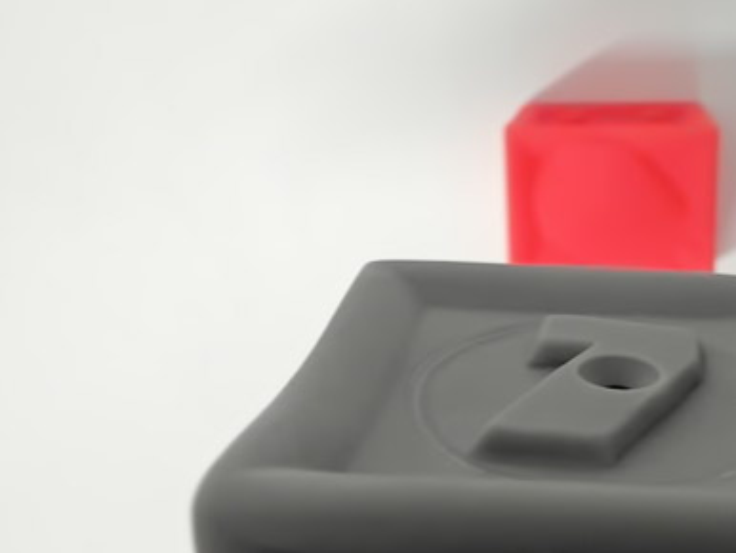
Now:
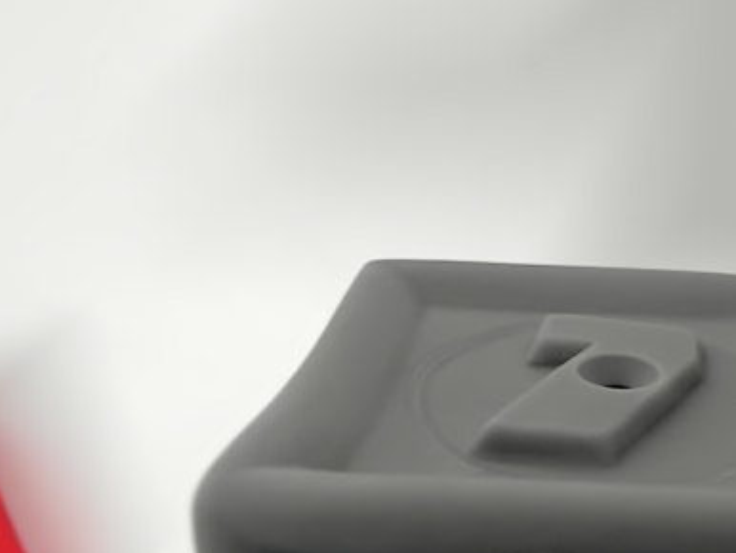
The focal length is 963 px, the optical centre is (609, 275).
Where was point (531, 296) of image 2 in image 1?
moved
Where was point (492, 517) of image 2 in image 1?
moved
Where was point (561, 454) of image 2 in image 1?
moved
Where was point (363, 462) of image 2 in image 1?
on the gripper
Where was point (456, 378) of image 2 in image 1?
moved
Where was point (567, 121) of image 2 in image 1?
out of view
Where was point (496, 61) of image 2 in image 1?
out of view
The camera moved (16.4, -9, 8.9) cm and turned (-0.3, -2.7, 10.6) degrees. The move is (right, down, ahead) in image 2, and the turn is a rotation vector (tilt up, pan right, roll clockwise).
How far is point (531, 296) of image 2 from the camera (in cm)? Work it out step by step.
In image 1: it moved, so can't triangulate
Depth by eye ≈ 10.8 cm
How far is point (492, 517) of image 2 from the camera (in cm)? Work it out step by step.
In image 1: it moved, so can't triangulate
Depth by eye ≈ 7.2 cm
